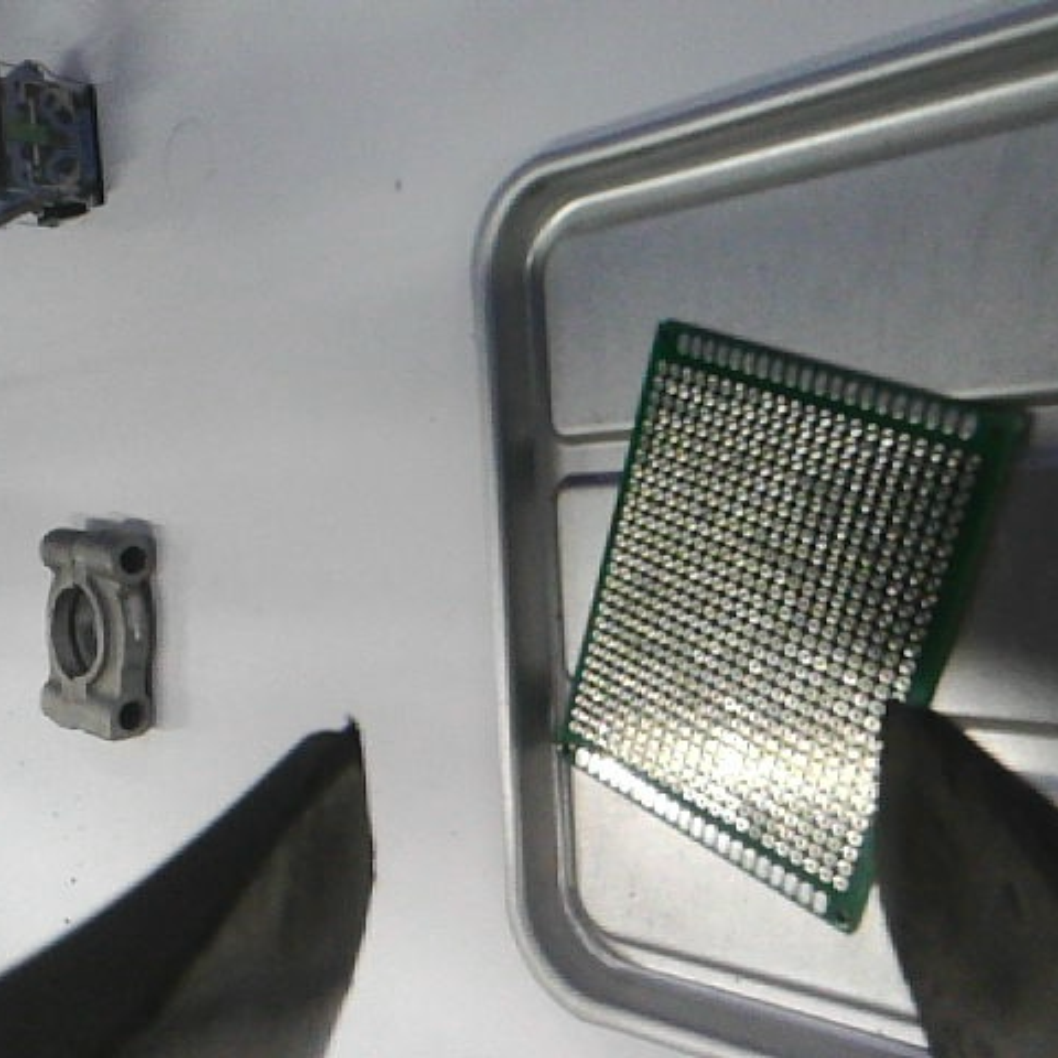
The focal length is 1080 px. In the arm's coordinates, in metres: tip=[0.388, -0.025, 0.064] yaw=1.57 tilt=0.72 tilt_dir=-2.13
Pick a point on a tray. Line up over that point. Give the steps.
Tray: at (1050, 208)
Going straight down, the gripper lands at: (854, 713)
Error right in the picture: about 0.030 m
Error up in the picture: about 0.069 m
Picture right, in the arm's axes = (cos(yaw), sin(yaw)) = (cos(1.57), sin(1.57)) = (0.001, 1.000)
Picture up, in the arm's axes = (-sin(yaw), cos(yaw)) = (-1.000, 0.001)
Move = error right * picture right + error up * picture up = 0.030 * (0.001, 1.000) + 0.069 * (-1.000, 0.001) = (-0.069, 0.030) m
Target = tip + move = (0.388, -0.025) + (-0.069, 0.030) = (0.319, 0.005) m
Distance to move = sqrt((-0.069)^2 + 0.030^2) = 0.075 m
Lined up already (within 0.02 m)? 0.075 >= 0.02, so no
